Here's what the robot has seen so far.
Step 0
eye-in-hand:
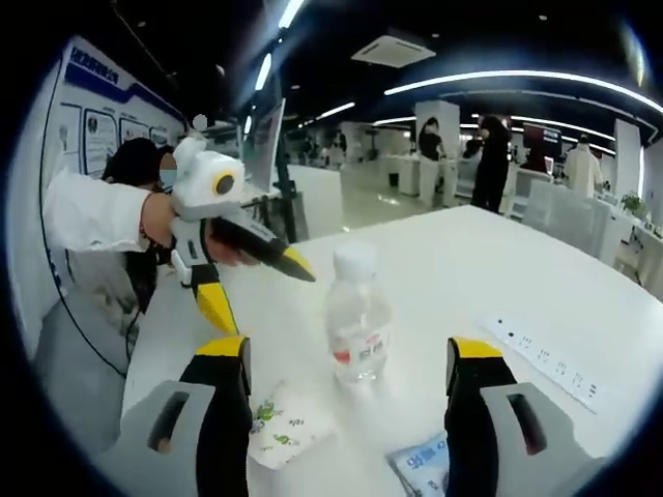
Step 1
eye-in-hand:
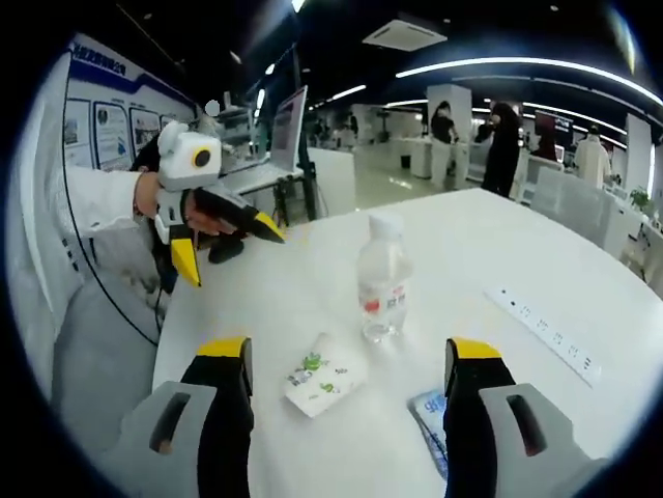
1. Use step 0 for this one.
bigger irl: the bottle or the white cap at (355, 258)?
bottle
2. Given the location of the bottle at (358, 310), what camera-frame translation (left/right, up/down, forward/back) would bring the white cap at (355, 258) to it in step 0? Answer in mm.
right: 2, down: 41 and forward: 10
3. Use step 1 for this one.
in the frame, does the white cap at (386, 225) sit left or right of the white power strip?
left
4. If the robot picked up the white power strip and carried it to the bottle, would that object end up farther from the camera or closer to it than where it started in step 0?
closer
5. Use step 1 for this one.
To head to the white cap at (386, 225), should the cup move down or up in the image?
up
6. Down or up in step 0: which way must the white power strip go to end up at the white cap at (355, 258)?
up
